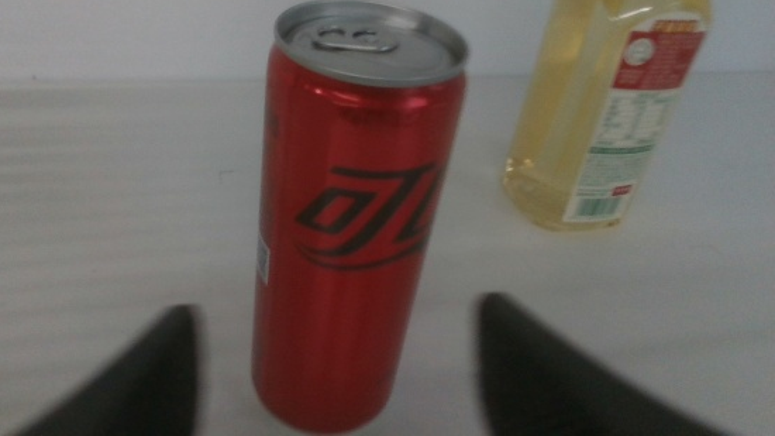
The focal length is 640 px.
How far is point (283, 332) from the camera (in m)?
0.213
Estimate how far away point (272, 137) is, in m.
0.178
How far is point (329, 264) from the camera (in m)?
0.187
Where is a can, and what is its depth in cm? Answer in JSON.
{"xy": [352, 210], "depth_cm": 17.5}
